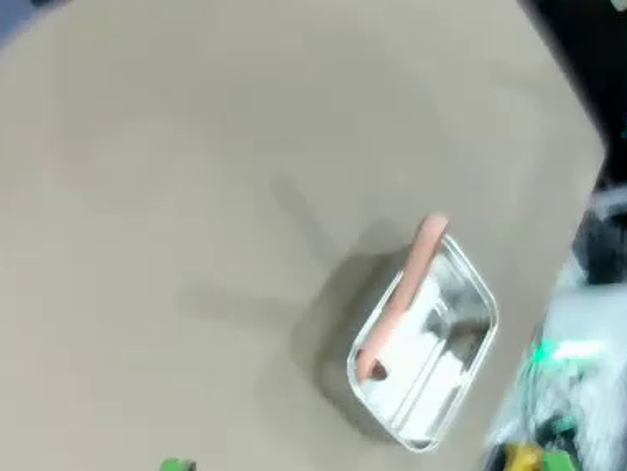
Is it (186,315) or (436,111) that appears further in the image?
(436,111)

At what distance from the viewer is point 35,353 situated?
1.205 feet

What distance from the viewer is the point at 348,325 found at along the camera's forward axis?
0.53 metres

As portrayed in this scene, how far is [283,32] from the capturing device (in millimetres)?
553

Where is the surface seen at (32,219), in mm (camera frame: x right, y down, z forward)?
(-195, -15, 384)

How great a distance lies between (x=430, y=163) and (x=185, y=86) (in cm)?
28.9

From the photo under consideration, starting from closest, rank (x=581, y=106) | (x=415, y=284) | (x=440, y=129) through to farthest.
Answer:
(x=415, y=284)
(x=440, y=129)
(x=581, y=106)

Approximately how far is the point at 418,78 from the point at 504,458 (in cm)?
57.2

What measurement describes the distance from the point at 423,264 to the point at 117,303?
0.26m

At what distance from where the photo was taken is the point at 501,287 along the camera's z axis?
681 mm

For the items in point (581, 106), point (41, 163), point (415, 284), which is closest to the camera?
point (41, 163)

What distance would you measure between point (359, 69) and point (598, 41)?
5.153ft

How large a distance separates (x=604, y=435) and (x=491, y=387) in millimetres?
619

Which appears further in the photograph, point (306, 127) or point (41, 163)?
point (306, 127)

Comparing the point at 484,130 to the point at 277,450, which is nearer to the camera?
the point at 277,450

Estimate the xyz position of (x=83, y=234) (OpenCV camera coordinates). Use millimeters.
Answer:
(-164, -3, 405)

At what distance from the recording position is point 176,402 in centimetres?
42.1

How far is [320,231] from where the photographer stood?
1.754 ft

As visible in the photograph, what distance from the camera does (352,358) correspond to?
0.46m

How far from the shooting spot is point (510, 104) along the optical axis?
0.78m

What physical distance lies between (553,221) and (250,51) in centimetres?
48.8

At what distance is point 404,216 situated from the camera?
60.3cm

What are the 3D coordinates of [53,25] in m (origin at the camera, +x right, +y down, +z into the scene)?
(-0.202, -0.166, 0.416)
